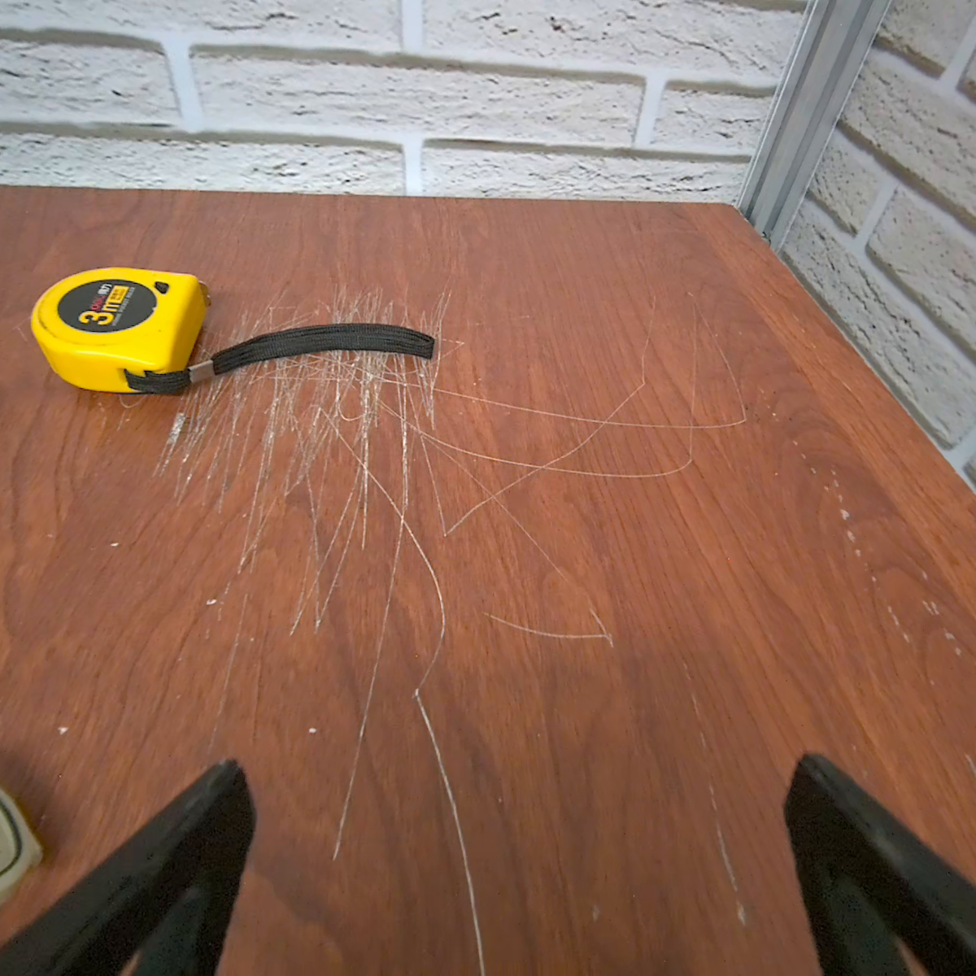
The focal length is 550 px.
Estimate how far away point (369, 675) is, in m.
0.166
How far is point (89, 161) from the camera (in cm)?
33.0
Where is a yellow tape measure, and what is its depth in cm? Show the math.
Pixel: (118, 320)
Endpoints: (112, 391), (126, 267)
Apparent size = sqrt((126 - 112)^2 + (391 - 267)^2) = 125 px
Actual size: about 5.1 cm
Depth = focal length * actual size / apparent size = 550 * 5.1 / 125 = 22.4 cm
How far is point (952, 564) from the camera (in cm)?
22.9
